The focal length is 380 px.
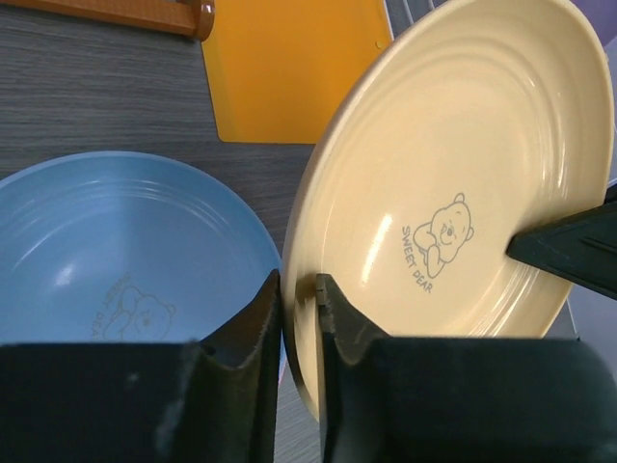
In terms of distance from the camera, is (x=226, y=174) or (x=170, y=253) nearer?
(x=170, y=253)

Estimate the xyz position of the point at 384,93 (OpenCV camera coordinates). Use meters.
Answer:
(0.027, -0.051, 0.137)

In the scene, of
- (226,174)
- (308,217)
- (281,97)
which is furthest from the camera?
(281,97)

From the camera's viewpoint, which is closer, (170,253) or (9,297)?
(9,297)

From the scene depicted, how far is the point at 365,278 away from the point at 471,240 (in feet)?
0.231

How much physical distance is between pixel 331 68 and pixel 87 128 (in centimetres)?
23.7

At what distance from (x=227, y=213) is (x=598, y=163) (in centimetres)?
22.0

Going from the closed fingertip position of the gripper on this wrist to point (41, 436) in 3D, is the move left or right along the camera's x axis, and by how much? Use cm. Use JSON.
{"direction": "left", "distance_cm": 1.7}

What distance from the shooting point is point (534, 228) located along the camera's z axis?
0.214 meters

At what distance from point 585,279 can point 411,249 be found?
4.36 inches

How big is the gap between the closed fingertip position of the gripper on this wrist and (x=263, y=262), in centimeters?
12.5

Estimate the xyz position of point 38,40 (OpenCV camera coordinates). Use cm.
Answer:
(-17.1, -12.1, 23.6)

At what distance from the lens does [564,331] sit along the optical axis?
1.991 feet

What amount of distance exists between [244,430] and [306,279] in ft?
0.253

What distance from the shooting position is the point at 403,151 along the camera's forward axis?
160 mm

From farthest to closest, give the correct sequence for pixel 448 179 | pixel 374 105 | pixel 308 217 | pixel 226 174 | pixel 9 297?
1. pixel 226 174
2. pixel 9 297
3. pixel 448 179
4. pixel 374 105
5. pixel 308 217

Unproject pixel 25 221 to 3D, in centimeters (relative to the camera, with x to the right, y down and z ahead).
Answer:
(-15.1, -0.7, 19.9)

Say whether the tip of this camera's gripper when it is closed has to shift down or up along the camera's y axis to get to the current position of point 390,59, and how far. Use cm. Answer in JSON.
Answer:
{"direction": "up", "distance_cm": 7.2}

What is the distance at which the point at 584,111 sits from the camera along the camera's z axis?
0.188 m

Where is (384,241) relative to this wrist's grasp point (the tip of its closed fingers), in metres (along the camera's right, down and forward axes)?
(0.037, -0.015, 0.021)

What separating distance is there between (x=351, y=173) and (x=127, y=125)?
0.189 m

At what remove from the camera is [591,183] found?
20.6 cm

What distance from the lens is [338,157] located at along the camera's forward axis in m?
0.135

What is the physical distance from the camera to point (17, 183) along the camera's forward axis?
0.606 ft

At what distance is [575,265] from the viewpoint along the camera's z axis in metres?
0.209

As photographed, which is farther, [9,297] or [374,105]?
[9,297]

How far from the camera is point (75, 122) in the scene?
24.1 cm
